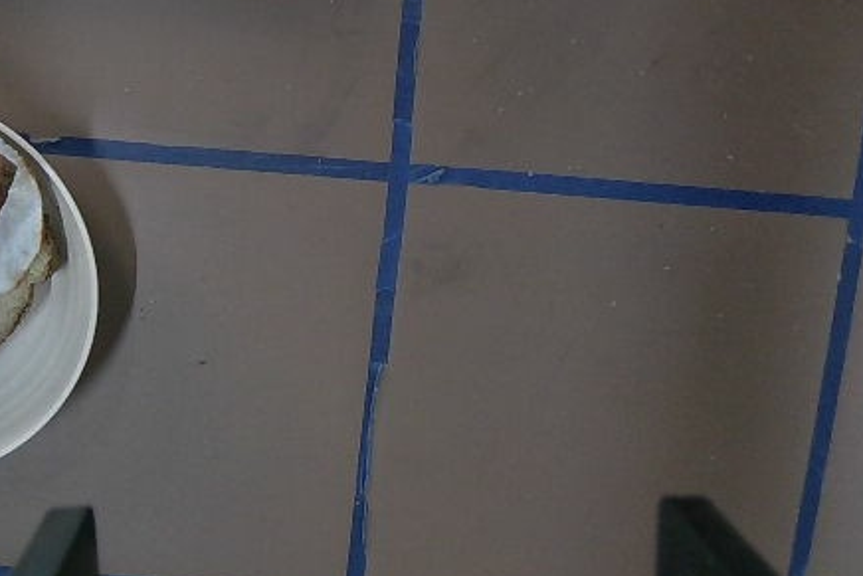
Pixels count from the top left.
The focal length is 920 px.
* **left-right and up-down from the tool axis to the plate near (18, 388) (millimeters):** left: 163; down: 83
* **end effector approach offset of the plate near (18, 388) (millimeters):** 319
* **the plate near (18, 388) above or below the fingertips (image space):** above
